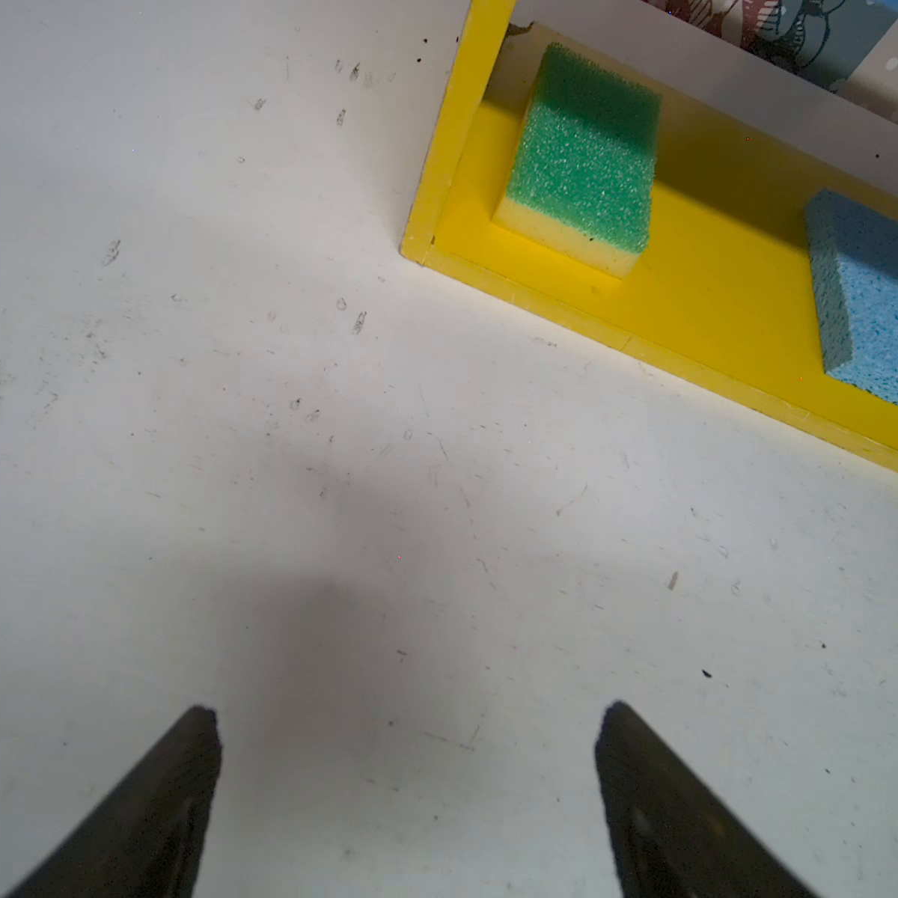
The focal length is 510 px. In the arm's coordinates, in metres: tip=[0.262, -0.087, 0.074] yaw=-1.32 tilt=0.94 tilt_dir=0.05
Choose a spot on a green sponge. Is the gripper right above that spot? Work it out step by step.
Green sponge: pixel (584, 156)
Spot straight below the gripper: (349, 713)
Error right in the image ≈ 0.095 m
Error up in the image ≈ 0.217 m
Image right, in the arm's axes = (cos(yaw), sin(yaw)) = (cos(-1.32), sin(-1.32)) = (0.248, -0.969)
Image up, in the arm's axes = (-sin(yaw), cos(yaw)) = (0.969, 0.248)
Move = error right × image right + error up × image up = 0.095 × (0.248, -0.969) + 0.217 × (0.969, 0.248) = (0.234, -0.038) m
Target = tip + move = (0.262, -0.087) + (0.234, -0.038) = (0.496, -0.125) m
Length of the move = √(0.234² + (-0.038)²) = 0.237 m
Lined up (within 0.02 m)? 0.237 ≥ 0.02, so no
